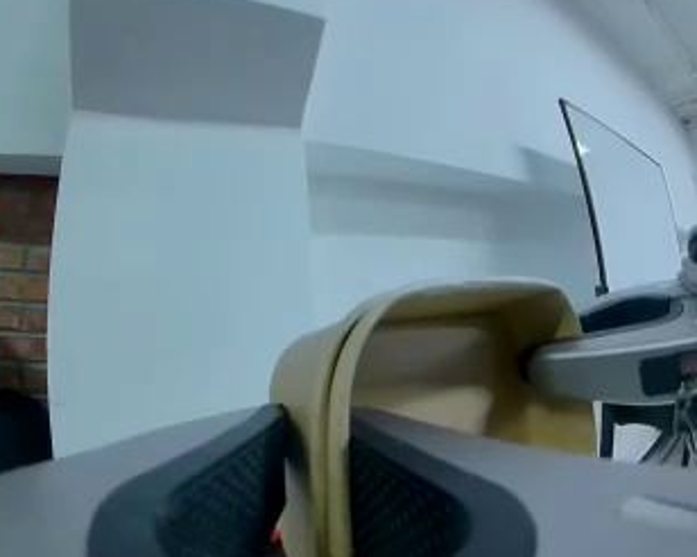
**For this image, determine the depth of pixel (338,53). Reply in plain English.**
Pixel (338,53) is at a depth of 69.0 cm.

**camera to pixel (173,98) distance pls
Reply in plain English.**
The scene depth at pixel (173,98) is 46.3 cm.

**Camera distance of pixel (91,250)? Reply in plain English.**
Pixel (91,250) appears at a camera distance of 41.5 cm.

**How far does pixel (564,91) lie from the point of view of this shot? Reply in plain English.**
Pixel (564,91) appears at a camera distance of 128.2 cm.

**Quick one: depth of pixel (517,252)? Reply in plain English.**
The camera sees pixel (517,252) at a depth of 113.3 cm.

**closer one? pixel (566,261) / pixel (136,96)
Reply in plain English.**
Pixel (566,261) and pixel (136,96) differ in depth, and the closer of them is pixel (136,96).

